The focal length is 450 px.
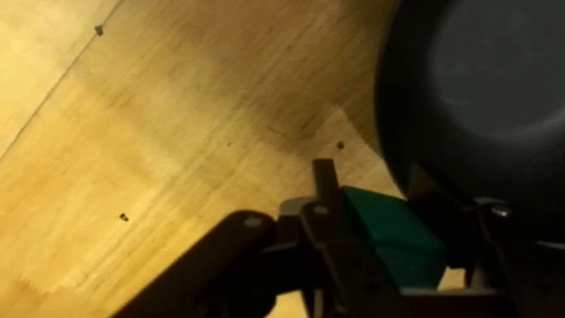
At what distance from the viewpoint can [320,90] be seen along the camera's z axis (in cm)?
26.1

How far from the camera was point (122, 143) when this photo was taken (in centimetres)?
27.7

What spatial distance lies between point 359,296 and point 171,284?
3.9 centimetres

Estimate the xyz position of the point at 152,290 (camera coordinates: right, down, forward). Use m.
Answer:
(-0.027, 0.027, 0.093)

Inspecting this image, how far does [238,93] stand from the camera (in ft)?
0.865

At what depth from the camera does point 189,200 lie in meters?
0.289

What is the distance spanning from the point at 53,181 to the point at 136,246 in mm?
66

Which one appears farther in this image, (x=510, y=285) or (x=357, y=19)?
(x=357, y=19)

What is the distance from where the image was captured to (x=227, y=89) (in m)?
0.263

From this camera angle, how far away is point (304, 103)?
0.264m

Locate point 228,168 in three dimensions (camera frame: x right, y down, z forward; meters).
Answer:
(-0.033, 0.006, 0.280)

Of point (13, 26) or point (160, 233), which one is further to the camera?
point (160, 233)

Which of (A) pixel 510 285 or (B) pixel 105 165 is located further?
(B) pixel 105 165

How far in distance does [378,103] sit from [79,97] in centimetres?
17.2

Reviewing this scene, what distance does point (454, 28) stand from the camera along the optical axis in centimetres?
23.8

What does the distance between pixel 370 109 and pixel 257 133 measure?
0.069 meters

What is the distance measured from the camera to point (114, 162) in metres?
0.282

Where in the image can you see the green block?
(399,238)
